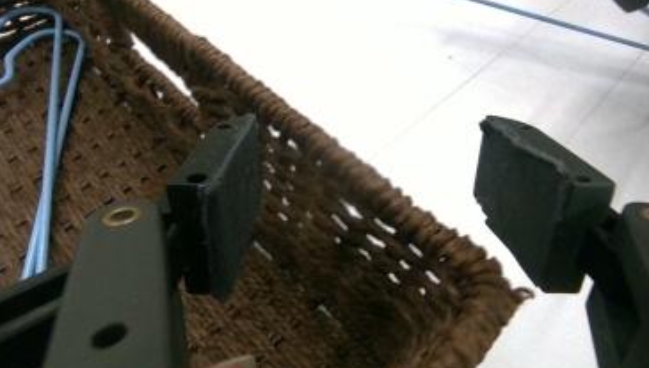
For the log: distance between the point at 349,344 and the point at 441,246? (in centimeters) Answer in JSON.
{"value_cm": 11.6}
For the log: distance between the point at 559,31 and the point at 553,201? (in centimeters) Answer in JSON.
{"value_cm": 37.8}
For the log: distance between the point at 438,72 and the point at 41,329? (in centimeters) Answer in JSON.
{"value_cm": 31.9}
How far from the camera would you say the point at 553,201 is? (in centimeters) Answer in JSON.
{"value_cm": 7.8}
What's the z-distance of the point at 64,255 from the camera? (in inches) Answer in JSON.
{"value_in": 8.6}
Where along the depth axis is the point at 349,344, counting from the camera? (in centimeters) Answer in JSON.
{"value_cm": 19.8}
